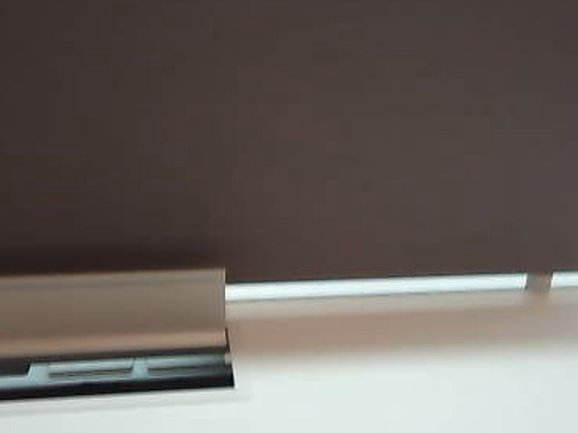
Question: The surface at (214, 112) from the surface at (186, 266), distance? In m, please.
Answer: roughly 0.143 m

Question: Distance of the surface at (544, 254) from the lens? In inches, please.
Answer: roughly 27.4 in

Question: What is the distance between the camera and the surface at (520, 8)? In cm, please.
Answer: roughly 60.0 cm

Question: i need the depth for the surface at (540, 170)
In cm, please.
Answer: roughly 66.1 cm

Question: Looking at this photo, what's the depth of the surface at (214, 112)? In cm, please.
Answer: roughly 59.1 cm

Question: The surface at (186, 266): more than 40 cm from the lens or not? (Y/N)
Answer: Y

